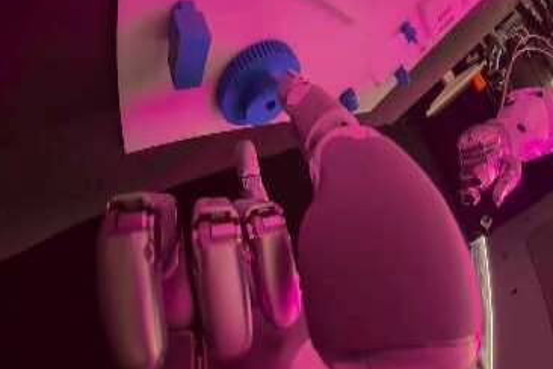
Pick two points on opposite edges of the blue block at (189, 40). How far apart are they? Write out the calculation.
Physical span ≈ 3.1 cm
Opposite edges: (189, 0), (189, 88)
Apparent span = 88 − 0 = 88 px
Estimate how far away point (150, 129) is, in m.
0.109
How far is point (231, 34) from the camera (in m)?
0.094
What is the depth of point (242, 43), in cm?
10.3
